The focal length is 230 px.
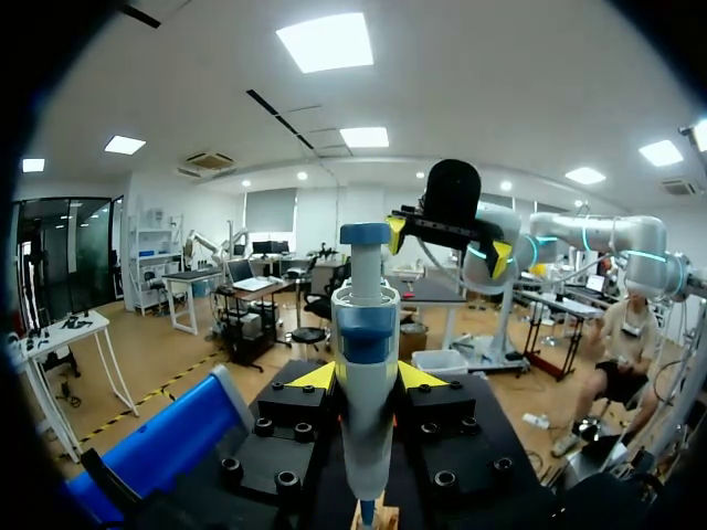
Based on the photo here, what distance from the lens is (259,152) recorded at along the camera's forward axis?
3119 millimetres

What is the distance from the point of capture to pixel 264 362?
206.6 cm

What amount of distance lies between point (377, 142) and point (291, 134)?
3.865ft

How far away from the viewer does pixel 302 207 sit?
5.46 meters

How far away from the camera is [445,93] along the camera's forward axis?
157.2 cm

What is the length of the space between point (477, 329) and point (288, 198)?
507.2cm

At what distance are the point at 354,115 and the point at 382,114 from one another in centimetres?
32.1

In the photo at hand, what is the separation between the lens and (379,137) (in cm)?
265.9

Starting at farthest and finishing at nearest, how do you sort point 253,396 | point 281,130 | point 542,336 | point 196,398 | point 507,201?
point 507,201, point 542,336, point 281,130, point 253,396, point 196,398

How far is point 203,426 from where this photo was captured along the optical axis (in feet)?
0.57

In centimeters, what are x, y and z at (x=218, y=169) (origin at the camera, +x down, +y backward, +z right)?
(-201.2, -344.9, -275.9)

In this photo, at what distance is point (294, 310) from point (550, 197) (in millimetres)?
5920

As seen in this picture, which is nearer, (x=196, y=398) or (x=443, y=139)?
(x=196, y=398)

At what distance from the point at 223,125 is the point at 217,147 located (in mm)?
770

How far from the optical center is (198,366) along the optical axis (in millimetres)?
1750

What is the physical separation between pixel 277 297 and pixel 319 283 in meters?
1.06

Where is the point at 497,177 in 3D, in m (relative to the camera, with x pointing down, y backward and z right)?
(-1.807, -3.509, 2.421)

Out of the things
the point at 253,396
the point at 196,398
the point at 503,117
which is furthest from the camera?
the point at 503,117

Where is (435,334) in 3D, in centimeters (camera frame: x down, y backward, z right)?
(77.2, -296.7, 94.6)

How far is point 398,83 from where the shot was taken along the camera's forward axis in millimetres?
1523

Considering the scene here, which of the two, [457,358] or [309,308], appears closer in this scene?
[457,358]

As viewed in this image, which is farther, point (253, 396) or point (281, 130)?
point (281, 130)

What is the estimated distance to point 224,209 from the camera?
5.05 metres
